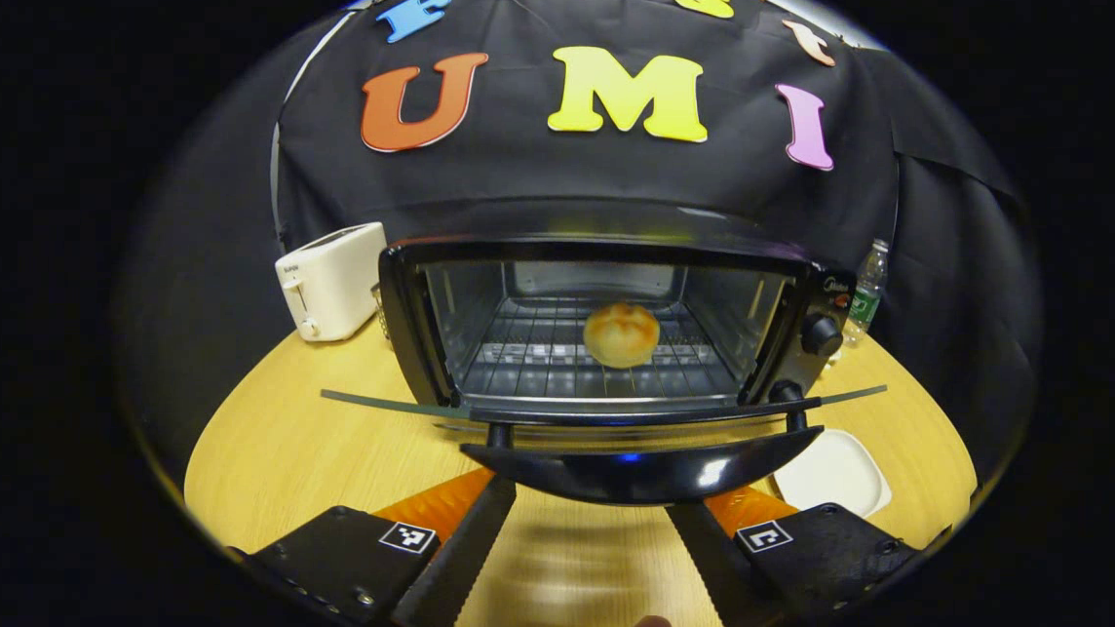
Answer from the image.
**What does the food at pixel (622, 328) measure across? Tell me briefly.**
6.4 centimetres or so.

